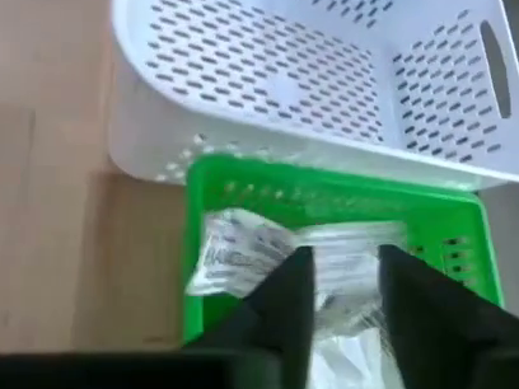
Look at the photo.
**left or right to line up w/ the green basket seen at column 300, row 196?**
left

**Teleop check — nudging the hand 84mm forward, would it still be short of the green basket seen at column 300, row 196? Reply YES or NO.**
NO

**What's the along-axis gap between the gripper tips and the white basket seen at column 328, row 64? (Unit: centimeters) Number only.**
18

